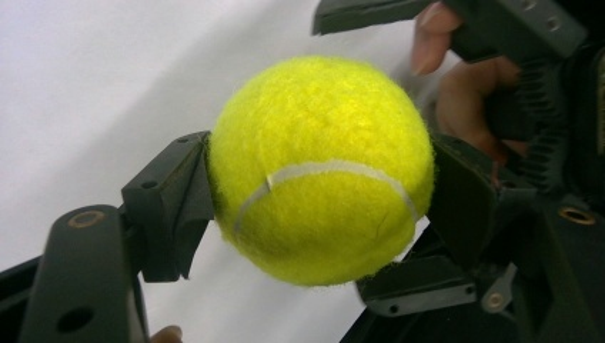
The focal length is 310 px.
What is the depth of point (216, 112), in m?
0.168
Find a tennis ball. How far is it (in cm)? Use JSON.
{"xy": [320, 153], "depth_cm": 6.9}
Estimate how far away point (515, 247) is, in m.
0.072
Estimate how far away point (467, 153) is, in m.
0.083
